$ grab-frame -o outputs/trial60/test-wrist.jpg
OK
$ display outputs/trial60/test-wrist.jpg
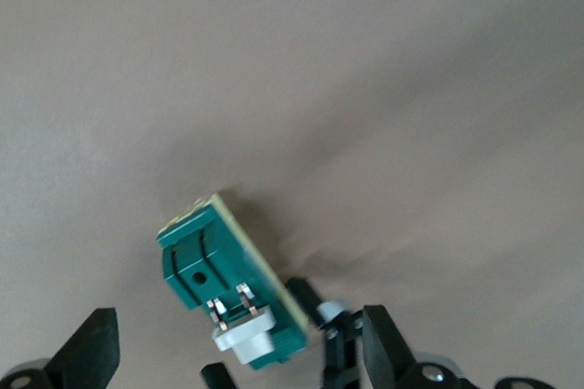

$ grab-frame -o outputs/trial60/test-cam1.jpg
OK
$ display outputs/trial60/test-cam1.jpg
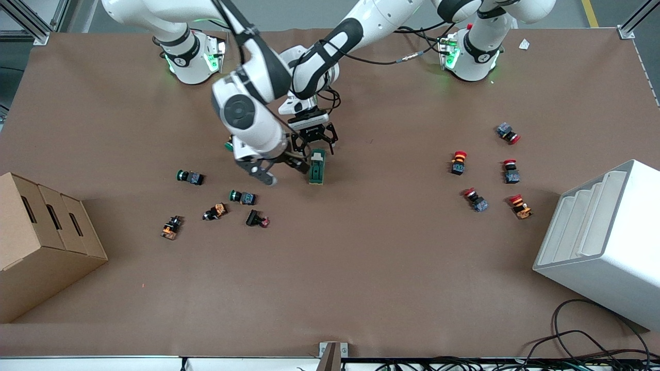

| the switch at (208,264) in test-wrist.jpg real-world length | 12.2 centimeters |
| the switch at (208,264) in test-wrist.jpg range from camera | 24.3 centimeters |
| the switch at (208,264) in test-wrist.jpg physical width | 5.3 centimeters |
